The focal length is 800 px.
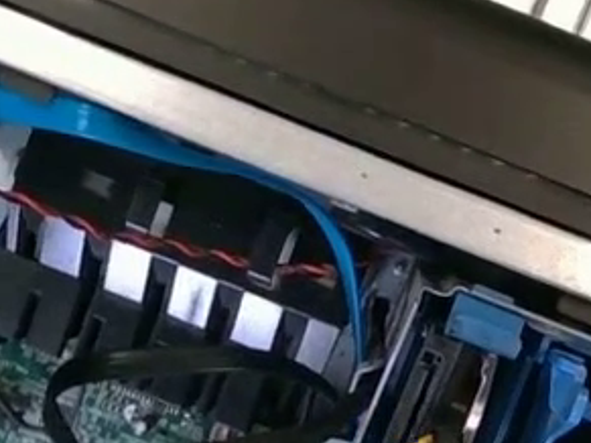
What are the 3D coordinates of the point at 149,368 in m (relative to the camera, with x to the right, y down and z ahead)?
(-0.044, 0.045, 0.245)

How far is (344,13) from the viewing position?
6.32 inches

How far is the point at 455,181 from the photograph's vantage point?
15.9cm

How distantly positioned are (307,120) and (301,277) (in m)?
0.076

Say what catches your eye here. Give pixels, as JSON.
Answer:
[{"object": "blue data cable", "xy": [340, 240]}]

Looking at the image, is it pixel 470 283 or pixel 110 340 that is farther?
pixel 110 340

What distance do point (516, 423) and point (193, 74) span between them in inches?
4.94

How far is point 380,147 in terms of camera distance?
0.526 feet

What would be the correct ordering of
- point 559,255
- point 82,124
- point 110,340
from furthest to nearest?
point 110,340
point 82,124
point 559,255

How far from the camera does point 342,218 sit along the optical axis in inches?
7.81

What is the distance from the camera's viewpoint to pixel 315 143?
162mm

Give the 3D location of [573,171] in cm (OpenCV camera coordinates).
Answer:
(5.4, -1.0, 15.3)

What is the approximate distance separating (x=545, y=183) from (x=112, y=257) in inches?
5.36

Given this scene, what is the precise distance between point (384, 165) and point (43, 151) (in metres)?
0.122

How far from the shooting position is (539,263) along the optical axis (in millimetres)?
155

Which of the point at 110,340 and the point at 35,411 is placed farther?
the point at 35,411

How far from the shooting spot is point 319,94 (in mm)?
162

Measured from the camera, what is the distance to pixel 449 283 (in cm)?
17.4
